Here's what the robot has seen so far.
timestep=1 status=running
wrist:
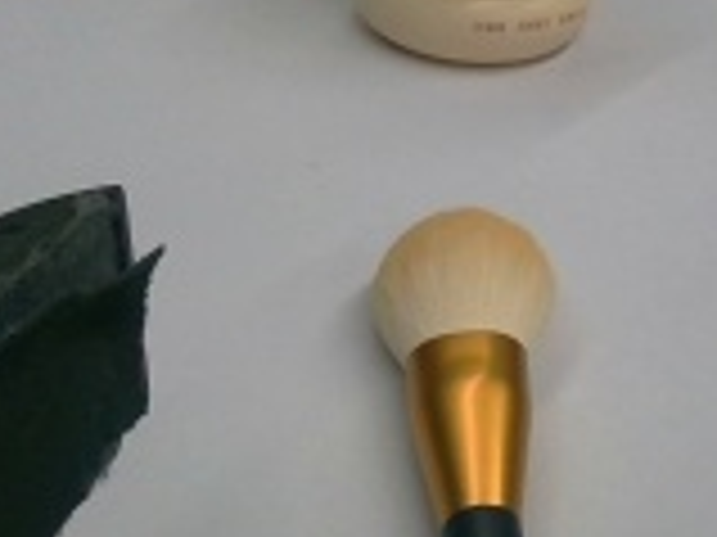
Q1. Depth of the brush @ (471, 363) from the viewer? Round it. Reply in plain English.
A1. Somewhere near 23 centimetres.

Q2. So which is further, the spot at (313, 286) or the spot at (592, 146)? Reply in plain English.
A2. The farther one is the spot at (592, 146).

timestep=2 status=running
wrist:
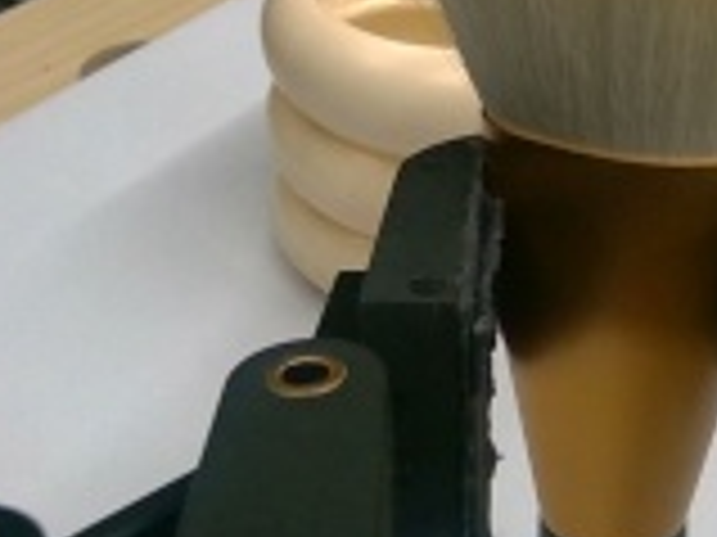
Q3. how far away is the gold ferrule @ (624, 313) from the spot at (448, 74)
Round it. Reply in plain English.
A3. approx 18 centimetres

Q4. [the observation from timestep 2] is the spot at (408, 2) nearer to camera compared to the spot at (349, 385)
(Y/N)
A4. N

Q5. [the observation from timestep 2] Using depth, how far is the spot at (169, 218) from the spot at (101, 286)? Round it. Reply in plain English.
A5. Around 4 centimetres, point to point.

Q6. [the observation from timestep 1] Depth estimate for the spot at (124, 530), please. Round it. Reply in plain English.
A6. The camera is 23 centimetres from the spot at (124, 530).

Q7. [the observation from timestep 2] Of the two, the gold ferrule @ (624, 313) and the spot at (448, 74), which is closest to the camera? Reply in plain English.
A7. I'd say the gold ferrule @ (624, 313).

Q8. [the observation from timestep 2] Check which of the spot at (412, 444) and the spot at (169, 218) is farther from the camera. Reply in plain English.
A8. The more distant is the spot at (169, 218).

